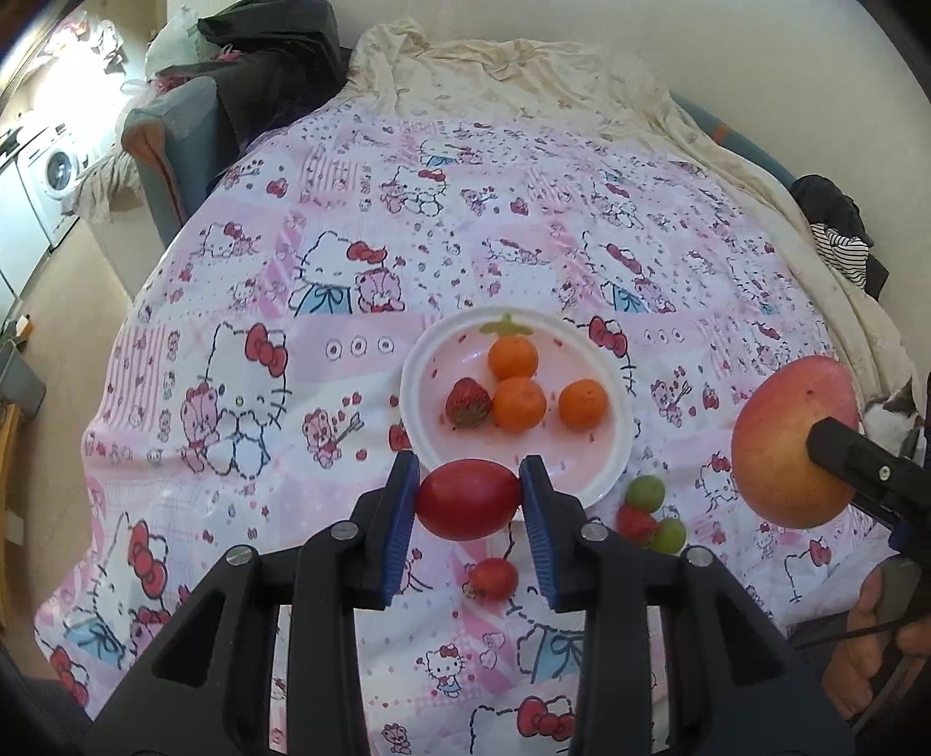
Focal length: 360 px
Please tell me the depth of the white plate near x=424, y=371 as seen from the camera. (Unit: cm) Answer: 28.9 cm.
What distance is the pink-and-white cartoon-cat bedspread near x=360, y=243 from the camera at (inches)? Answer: 14.3 in.
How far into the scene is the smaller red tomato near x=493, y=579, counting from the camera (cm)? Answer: 20.3 cm.
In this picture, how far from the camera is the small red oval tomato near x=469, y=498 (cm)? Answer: 10.6 cm.
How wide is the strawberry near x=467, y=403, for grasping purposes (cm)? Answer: 3.7 cm.
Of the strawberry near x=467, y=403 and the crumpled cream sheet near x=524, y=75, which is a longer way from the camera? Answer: The crumpled cream sheet.
